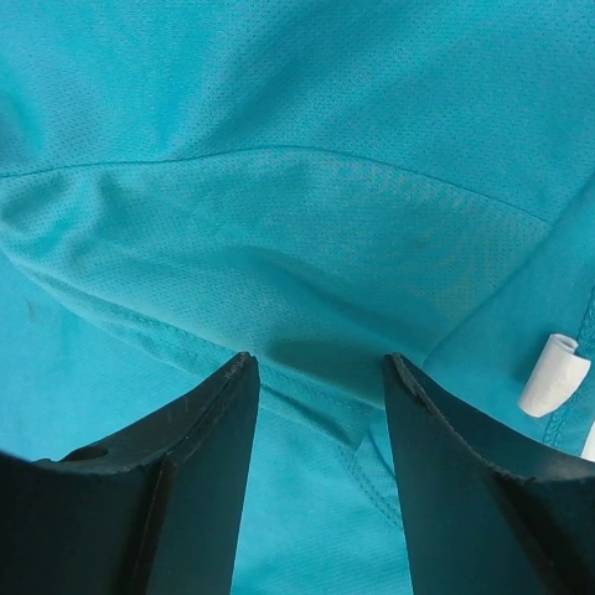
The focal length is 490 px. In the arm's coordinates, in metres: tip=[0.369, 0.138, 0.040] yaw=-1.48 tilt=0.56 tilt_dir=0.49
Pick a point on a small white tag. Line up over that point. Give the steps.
Small white tag: pixel (559, 372)
Where the gripper would land: (334, 335)
Offset right in the image ≈ 0.072 m
Offset up in the image ≈ -0.004 m
Image right, in the arm's axes = (cos(yaw), sin(yaw)) = (cos(-1.48), sin(-1.48)) = (0.091, -0.996)
Image up, in the arm's axes = (-sin(yaw), cos(yaw)) = (0.996, 0.091)
Move = offset right × image right + offset up × image up = 0.072 × (0.091, -0.996) + (-0.004) × (0.996, 0.091) = (0.003, -0.072) m
Goal = tip + move = (0.369, 0.138) + (0.003, -0.072) = (0.372, 0.066) m
Distance to move = √(0.003² + (-0.072)²) = 0.072 m
Lined up already (within 0.02 m)? 0.072 ≥ 0.02, so no
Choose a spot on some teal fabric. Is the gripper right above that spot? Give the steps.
Teal fabric: pixel (320, 186)
Where the gripper would land: (334, 335)
Offset right in the image ≈ -0.006 m
Offset up in the image ≈ 0.050 m
Image right, in the arm's axes = (cos(yaw), sin(yaw)) = (cos(-1.48), sin(-1.48)) = (0.091, -0.996)
Image up, in the arm's axes = (-sin(yaw), cos(yaw)) = (0.996, 0.091)
Move = offset right × image right + offset up × image up = -0.006 × (0.091, -0.996) + 0.050 × (0.996, 0.091) = (0.049, 0.011) m
Goal = tip + move = (0.369, 0.138) + (0.049, 0.011) = (0.418, 0.149) m
Distance to move = √(0.049² + 0.011²) = 0.050 m
Lined up (within 0.02 m)? 0.050 ≥ 0.02, so no
